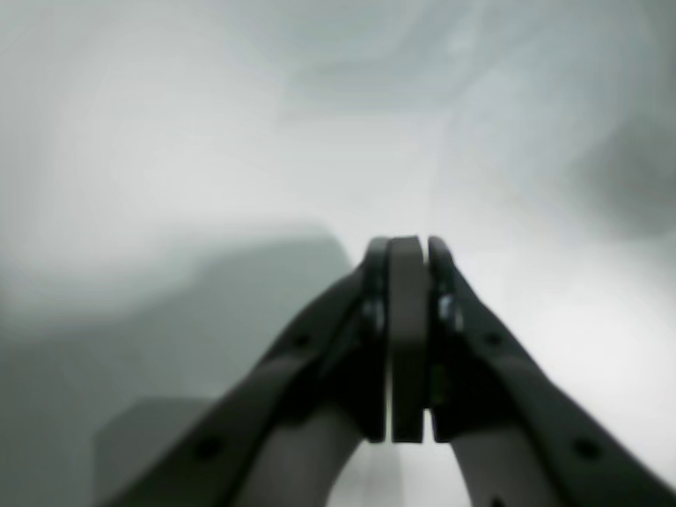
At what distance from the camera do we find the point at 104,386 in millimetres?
151

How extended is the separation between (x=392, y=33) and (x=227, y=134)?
0.056m

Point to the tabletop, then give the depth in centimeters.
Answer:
[135, 126], 14.9 centimeters

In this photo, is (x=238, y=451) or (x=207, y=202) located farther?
(x=207, y=202)

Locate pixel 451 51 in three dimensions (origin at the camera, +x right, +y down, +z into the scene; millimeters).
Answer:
(33, -59, 138)

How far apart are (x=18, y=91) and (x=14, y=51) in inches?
0.46

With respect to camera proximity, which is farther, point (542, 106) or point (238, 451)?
point (542, 106)

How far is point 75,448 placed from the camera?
0.153 m

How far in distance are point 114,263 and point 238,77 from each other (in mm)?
66

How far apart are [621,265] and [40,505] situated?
0.624 ft

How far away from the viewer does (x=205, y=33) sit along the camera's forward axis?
0.146 metres

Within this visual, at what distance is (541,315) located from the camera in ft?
0.445

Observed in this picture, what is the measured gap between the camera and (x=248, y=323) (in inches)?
5.78

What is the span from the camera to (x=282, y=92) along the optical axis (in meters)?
0.144

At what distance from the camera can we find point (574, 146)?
13.4 centimetres

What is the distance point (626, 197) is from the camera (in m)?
0.132

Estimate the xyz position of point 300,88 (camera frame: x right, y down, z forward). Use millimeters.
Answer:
(-10, -48, 143)
